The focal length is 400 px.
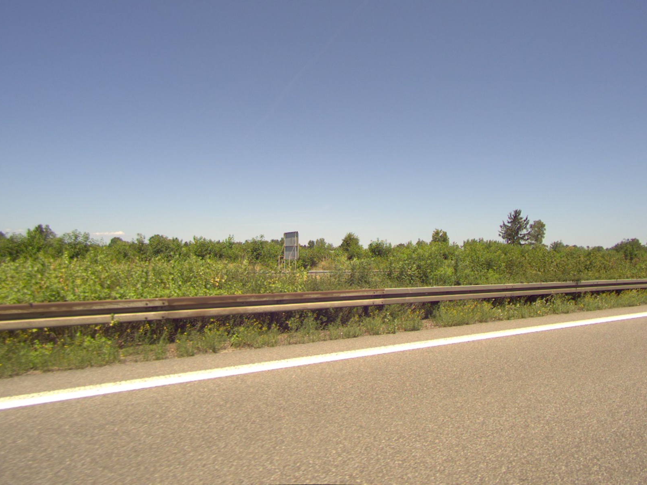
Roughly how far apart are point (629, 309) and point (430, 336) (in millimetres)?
7106

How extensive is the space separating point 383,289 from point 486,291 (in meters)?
3.08

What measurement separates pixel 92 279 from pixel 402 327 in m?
5.31

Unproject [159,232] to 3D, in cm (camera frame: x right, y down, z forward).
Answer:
(-1372, -81, 3312)

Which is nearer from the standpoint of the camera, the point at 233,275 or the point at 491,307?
the point at 233,275

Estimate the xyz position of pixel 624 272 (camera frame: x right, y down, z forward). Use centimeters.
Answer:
(966, 92, 1296)

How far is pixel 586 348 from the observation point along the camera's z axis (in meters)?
6.20

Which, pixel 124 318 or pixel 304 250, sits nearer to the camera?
pixel 124 318

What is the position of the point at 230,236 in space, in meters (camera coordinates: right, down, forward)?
(-8.65, -0.53, 36.84)

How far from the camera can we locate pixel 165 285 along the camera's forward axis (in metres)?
6.70

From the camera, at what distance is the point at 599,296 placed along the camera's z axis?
444 inches

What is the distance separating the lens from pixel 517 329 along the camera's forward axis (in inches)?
294

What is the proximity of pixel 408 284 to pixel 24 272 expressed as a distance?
659 cm

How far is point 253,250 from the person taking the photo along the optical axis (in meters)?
35.9

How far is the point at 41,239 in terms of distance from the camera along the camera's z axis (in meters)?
28.1

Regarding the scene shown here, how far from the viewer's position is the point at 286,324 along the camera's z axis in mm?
7042

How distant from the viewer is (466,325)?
24.9 ft

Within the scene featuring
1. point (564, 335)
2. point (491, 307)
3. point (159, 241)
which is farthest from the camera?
point (159, 241)

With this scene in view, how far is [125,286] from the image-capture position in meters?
5.68

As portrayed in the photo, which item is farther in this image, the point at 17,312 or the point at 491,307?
the point at 491,307

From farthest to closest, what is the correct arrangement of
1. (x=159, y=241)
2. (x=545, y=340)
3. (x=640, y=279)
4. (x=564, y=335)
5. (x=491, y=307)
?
(x=159, y=241) > (x=640, y=279) > (x=491, y=307) > (x=564, y=335) > (x=545, y=340)

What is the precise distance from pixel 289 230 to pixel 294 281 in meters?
23.4

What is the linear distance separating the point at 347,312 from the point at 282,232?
24.4 metres
